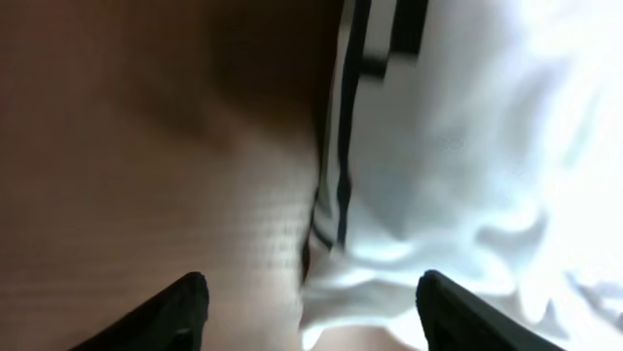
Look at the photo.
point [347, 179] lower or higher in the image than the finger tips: Higher.
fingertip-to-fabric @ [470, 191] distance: 3.8 inches.
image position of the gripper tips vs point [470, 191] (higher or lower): Lower.
